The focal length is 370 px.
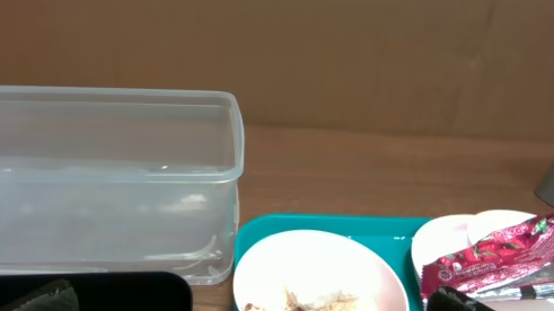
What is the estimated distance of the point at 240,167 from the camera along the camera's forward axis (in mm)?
279

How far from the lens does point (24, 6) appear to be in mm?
524

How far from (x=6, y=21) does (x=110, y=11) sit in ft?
0.53

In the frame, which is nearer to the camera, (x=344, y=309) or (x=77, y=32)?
(x=344, y=309)

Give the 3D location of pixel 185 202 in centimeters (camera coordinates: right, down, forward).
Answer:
(-7.0, 3.6, 27.6)

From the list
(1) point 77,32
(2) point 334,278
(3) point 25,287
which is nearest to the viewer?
(3) point 25,287

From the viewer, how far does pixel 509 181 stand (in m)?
0.52

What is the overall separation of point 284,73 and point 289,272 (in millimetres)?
368

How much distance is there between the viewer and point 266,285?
285 millimetres

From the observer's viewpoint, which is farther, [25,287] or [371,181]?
[371,181]

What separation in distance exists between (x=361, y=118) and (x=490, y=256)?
385 millimetres

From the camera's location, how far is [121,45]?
0.56 metres

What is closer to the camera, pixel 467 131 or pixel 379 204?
pixel 379 204

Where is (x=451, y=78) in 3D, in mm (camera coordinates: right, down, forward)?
(278, -123, 607)

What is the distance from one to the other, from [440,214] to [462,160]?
0.17 m

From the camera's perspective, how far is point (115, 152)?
437 millimetres

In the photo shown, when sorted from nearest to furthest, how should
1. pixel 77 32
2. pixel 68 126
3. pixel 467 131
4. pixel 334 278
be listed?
pixel 334 278 → pixel 68 126 → pixel 77 32 → pixel 467 131

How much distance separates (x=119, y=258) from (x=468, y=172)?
0.47 meters

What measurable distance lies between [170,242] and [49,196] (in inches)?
4.01

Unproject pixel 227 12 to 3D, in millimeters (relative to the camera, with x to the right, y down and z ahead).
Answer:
(-74, -209, 542)

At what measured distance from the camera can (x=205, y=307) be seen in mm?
284

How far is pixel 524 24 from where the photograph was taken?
57.2 cm

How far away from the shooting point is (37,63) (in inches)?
22.19
